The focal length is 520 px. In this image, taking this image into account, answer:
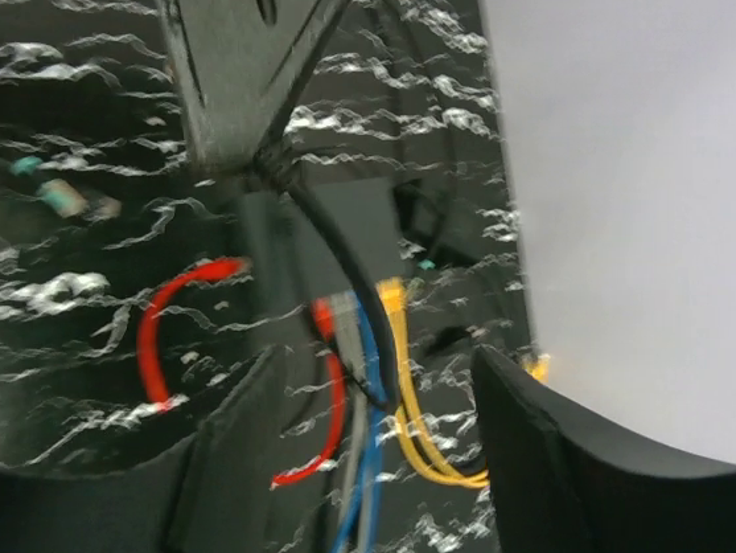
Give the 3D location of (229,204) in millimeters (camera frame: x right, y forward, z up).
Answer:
(-118, 446, 61)

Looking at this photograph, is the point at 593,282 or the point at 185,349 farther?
the point at 593,282

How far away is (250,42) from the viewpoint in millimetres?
124

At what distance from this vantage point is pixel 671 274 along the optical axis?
53.2 cm

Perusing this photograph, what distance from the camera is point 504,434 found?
103mm

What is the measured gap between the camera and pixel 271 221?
45.0 cm

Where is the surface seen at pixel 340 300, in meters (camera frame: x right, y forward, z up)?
(-0.026, 0.492, -0.023)

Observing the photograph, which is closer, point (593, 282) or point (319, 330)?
point (319, 330)

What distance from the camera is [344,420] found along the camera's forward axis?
1.601 feet

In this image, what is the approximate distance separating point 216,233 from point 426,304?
0.241 meters

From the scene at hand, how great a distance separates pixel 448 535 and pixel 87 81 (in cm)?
54.1

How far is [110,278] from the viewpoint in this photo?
0.385 metres

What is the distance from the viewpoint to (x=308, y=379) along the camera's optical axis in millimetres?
471

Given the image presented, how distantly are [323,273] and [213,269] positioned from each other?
0.325ft

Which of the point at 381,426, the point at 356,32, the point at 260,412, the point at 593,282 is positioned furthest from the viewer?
the point at 593,282

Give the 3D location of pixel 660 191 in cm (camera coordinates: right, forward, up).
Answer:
(30.8, 53.5, 9.0)

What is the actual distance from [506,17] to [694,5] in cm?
23.4

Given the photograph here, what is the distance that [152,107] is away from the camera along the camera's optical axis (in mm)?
417

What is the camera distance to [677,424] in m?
0.540

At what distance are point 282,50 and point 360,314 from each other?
1.280 feet

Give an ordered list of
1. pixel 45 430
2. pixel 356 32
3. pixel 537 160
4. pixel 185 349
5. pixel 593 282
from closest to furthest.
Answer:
pixel 45 430 < pixel 185 349 < pixel 356 32 < pixel 593 282 < pixel 537 160

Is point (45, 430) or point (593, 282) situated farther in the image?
point (593, 282)
